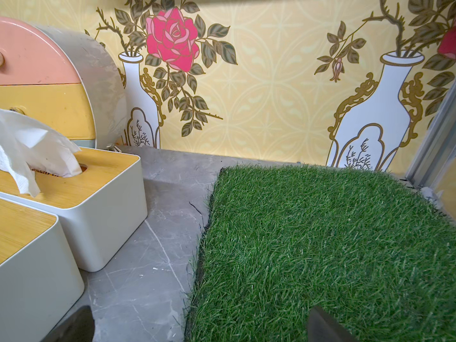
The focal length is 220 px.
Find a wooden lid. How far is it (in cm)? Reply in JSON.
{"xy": [0, 225], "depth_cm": 20.0}
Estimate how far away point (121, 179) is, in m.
0.273
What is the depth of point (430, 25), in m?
0.363
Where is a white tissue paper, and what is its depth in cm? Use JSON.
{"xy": [32, 146], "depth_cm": 22.0}
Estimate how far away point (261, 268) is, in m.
0.253
